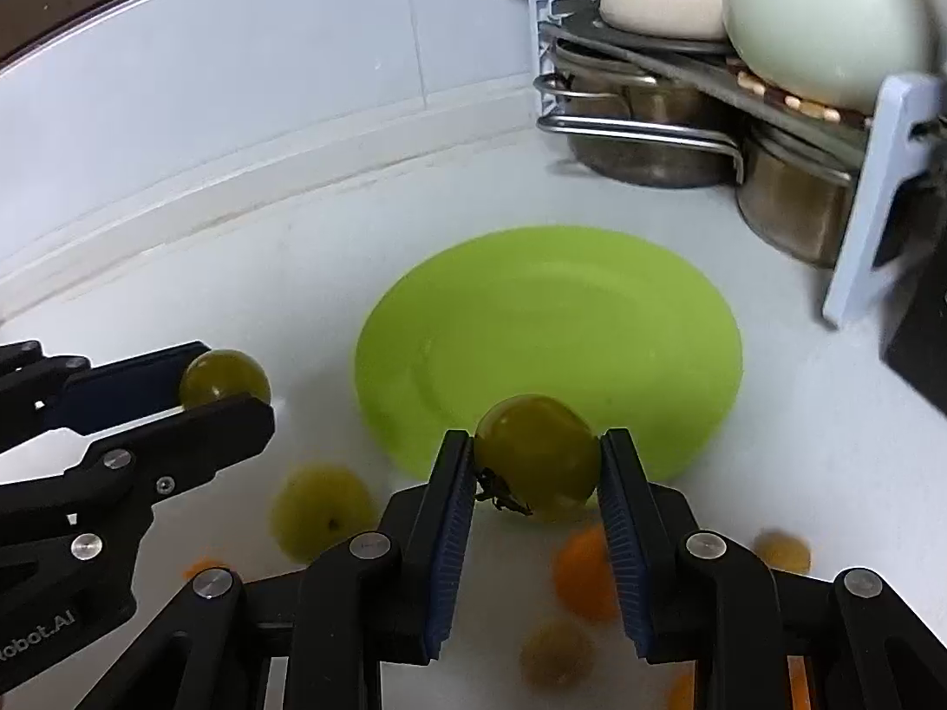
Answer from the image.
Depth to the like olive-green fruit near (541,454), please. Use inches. 4.2 in
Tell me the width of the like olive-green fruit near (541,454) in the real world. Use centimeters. 2.9 cm
